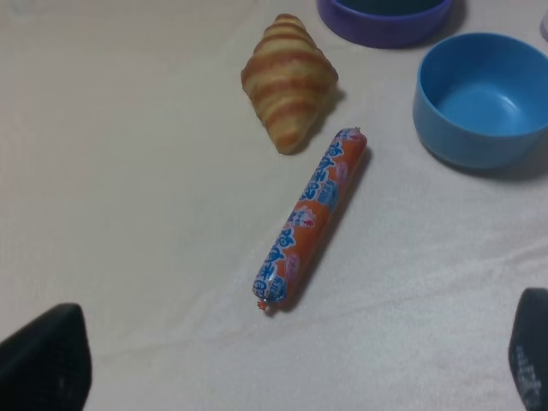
[INFO] camera depth of the sausage at (282, 270): 36.1 cm
[INFO] the sausage at (282, 270) width, estimated: 2.8 cm
[INFO] depth at the purple lid at (372, 30): 49.8 cm
